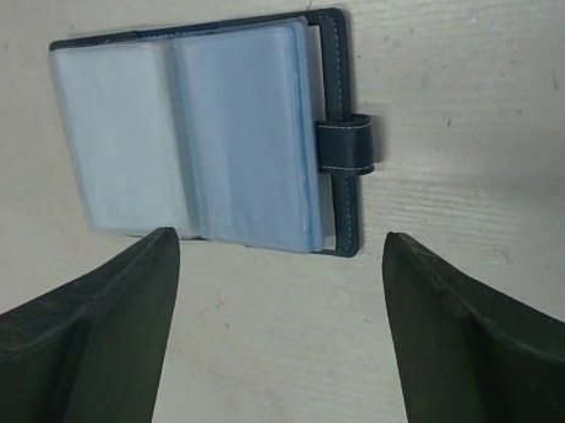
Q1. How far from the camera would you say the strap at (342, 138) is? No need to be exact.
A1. 210 millimeters

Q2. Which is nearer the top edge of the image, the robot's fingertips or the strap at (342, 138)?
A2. the strap at (342, 138)

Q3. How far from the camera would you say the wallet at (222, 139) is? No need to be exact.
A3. 239 millimeters

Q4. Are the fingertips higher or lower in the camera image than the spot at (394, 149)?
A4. lower

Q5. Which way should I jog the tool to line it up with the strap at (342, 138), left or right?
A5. right

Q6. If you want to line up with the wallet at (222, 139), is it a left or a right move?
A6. left

